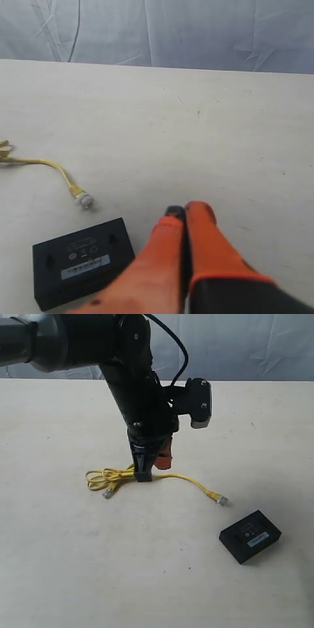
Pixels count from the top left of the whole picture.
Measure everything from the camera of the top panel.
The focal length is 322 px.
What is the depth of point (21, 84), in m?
0.65
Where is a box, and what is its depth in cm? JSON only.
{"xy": [82, 262], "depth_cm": 28.1}
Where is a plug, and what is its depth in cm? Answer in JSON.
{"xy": [86, 199], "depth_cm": 36.7}
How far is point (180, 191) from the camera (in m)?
0.38
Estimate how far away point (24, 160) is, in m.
0.44
